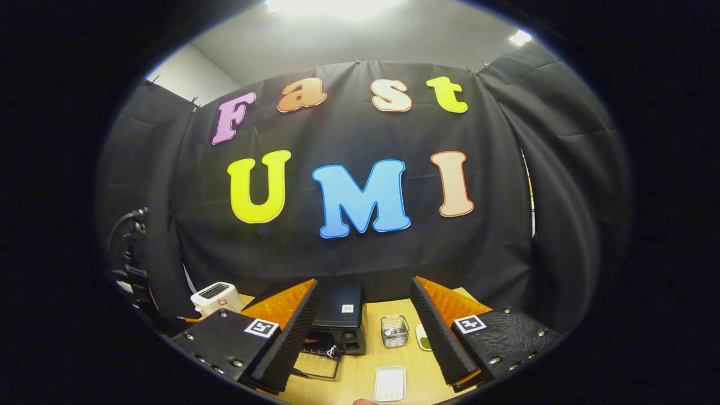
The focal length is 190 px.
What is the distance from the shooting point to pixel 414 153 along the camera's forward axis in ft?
2.16

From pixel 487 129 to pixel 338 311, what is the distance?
3.316 feet

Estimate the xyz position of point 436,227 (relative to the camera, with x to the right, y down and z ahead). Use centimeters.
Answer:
(29.9, 9.5, 66.4)

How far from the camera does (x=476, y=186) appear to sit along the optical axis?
0.66 metres

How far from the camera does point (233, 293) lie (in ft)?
1.62

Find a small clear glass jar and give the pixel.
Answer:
(394,331)

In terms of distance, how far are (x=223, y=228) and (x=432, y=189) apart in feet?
3.02

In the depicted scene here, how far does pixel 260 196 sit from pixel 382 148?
0.53m

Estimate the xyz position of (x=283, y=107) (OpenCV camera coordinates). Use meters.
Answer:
(-0.346, -0.500, 0.637)

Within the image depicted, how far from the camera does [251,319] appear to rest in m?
0.06

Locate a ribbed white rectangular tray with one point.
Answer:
(390, 383)

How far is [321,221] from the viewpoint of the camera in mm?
659

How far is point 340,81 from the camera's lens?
0.65 metres

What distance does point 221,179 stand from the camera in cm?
63.1

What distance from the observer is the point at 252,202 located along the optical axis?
640 millimetres

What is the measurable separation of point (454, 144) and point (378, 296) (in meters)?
0.79
